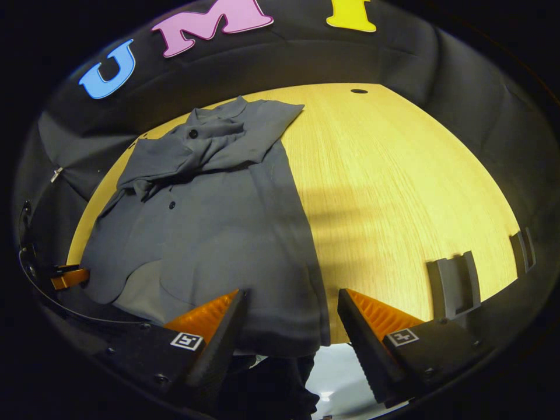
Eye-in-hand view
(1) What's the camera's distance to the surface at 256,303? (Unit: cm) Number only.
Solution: 15.8
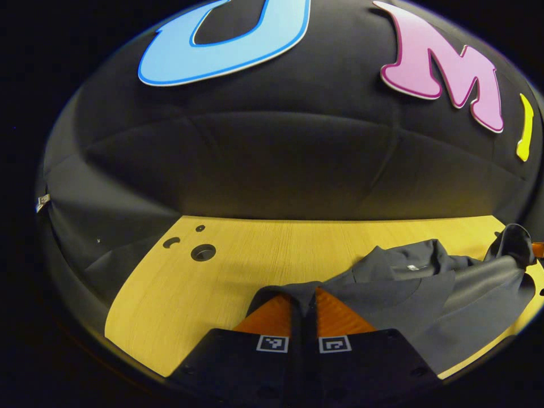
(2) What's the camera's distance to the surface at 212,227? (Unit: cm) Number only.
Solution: 40.5
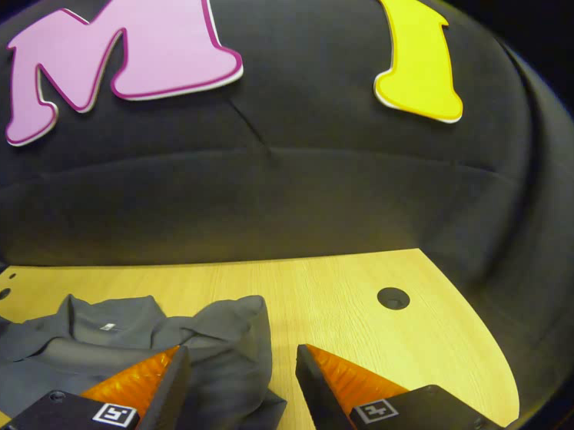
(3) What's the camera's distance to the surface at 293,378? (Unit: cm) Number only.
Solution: 21.3
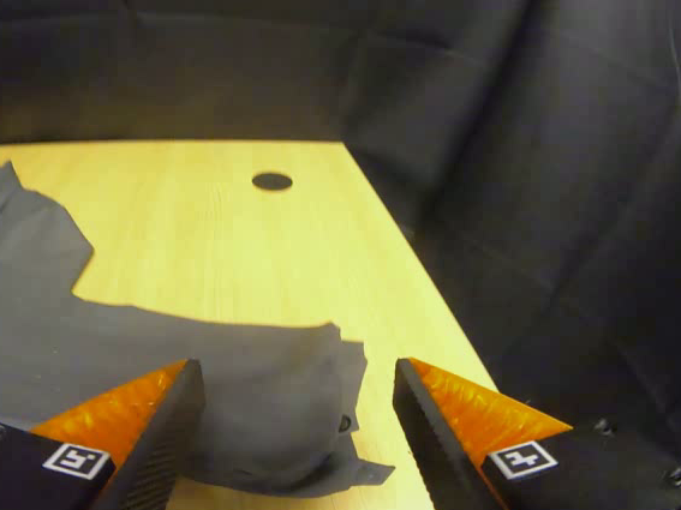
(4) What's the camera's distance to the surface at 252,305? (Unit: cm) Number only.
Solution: 31.1
